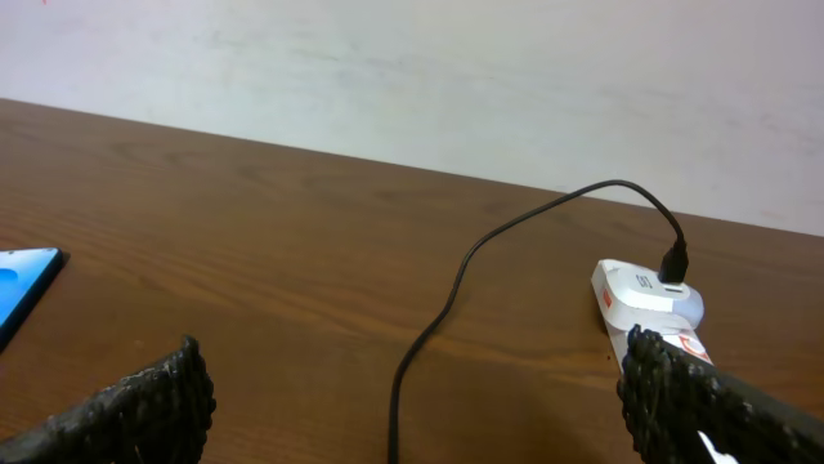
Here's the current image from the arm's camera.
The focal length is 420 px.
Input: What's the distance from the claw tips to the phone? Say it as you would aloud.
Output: Forty centimetres.
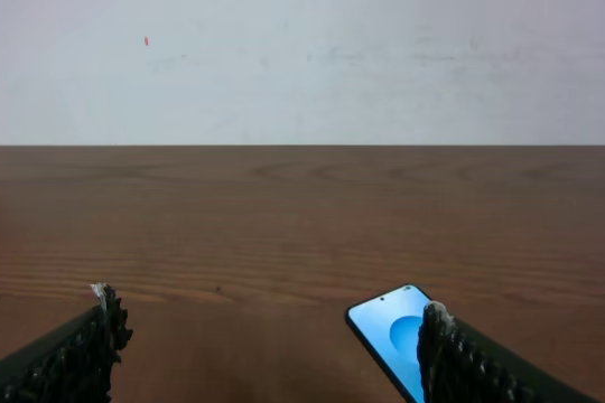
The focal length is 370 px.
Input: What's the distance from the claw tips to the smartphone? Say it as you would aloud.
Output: Twenty-three centimetres.
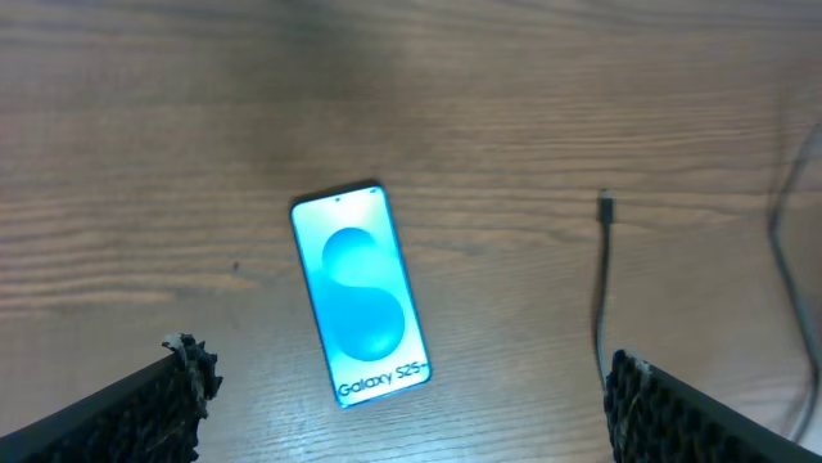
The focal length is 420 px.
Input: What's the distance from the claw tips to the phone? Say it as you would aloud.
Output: Twenty-three centimetres.
